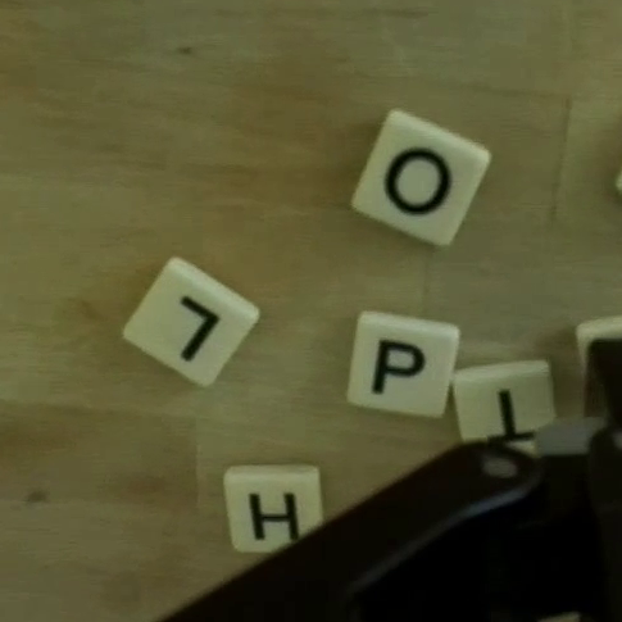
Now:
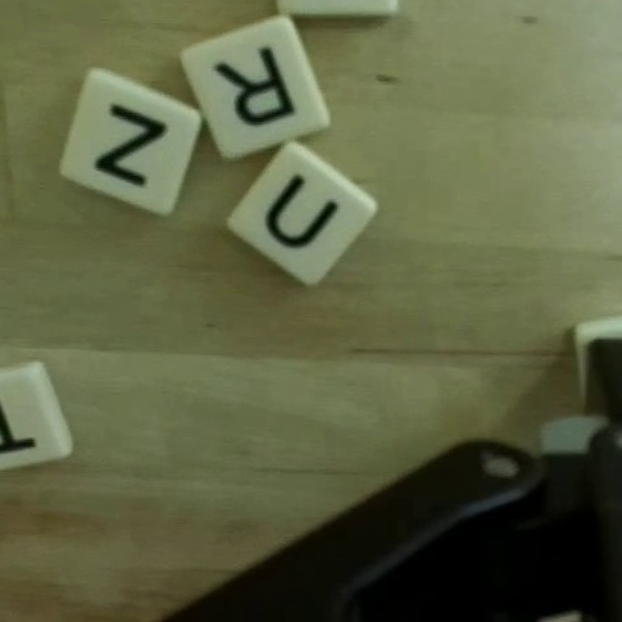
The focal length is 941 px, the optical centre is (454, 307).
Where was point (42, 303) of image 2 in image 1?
[560, 306]
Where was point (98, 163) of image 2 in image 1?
out of view
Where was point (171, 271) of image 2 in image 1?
out of view
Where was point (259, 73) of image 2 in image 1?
out of view
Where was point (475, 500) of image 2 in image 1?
on the gripper
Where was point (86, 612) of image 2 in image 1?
hidden
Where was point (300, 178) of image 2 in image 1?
out of view
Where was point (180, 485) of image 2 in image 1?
out of view
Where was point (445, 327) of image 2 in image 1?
out of view
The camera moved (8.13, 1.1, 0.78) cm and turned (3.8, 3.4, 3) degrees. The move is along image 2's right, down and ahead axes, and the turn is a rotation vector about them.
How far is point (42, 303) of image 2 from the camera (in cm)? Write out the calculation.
Match in image 1: (560, 306)
Lens distortion: small
With the camera's turn undone = (560, 306) rotated by (-3.8, -3.4, -3) degrees = (505, 364)
Parallax in x = 505 - 42 = 463 px
Pixels from centre = 505 - 454 = 51 px
Depth = (focal length * move right - pixels from centre * move ahead) / parallax = (941 * 8.13 - 51 * 0.78) / 463 = (7650.33 - 39.78) / 463 = 7610.55 / 463 = 16.4 cm
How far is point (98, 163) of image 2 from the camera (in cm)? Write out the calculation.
Match in image 1: out of view, so can't triangulate
Estimated depth ≈ 15.2 cm
